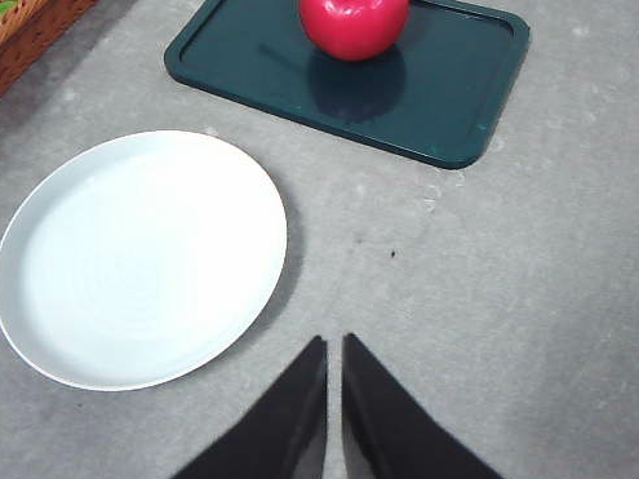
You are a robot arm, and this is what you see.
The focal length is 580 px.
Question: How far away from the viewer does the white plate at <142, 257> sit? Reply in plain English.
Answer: Estimated at 384 mm.

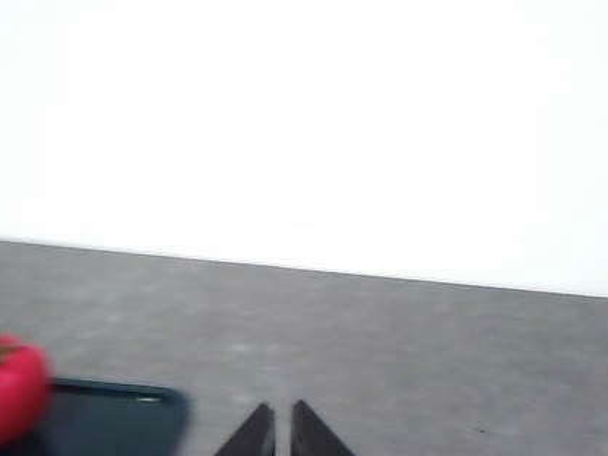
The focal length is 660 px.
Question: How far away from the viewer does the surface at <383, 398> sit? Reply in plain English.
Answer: Estimated at 534 mm.

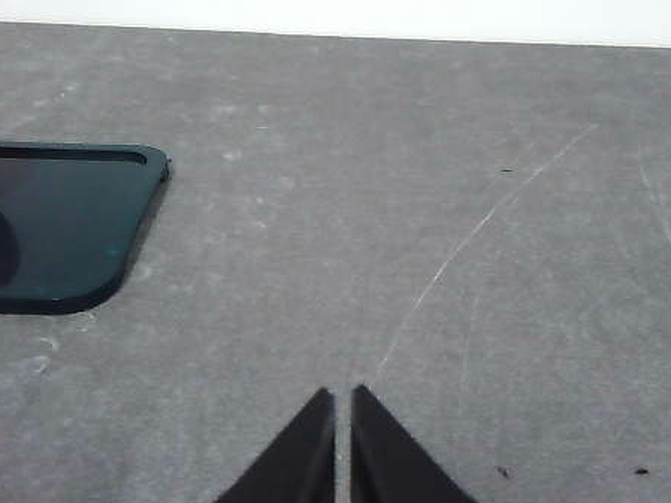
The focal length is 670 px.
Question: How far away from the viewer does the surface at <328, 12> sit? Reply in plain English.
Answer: Estimated at 671 mm.

